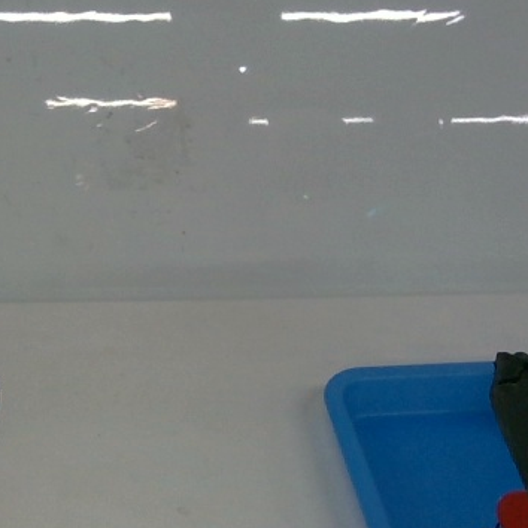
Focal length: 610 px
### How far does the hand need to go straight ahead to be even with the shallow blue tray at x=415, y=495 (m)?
0.182m

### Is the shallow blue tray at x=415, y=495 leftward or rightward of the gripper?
right

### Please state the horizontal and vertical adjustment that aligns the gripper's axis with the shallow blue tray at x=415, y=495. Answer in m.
right by 0.135m; down by 0.275m

